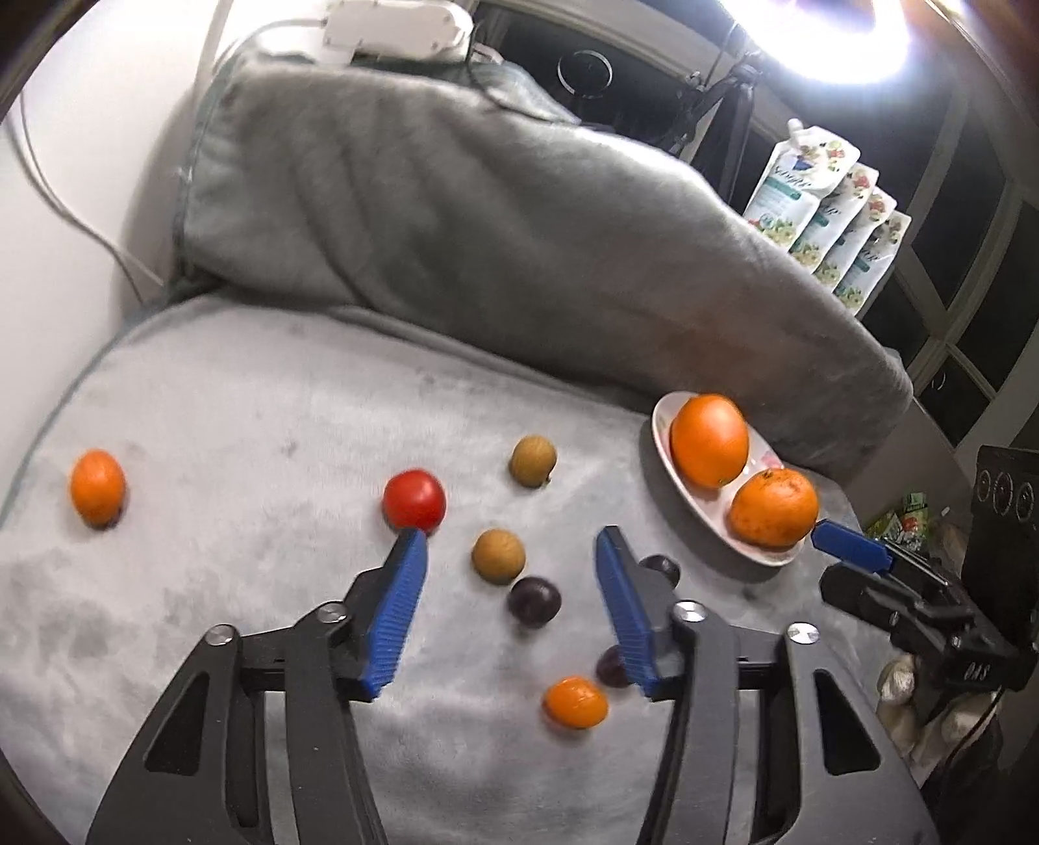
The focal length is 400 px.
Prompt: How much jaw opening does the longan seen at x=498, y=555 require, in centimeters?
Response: Close to 3 centimeters.

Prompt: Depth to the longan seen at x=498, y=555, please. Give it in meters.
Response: I'd say 0.19 meters.

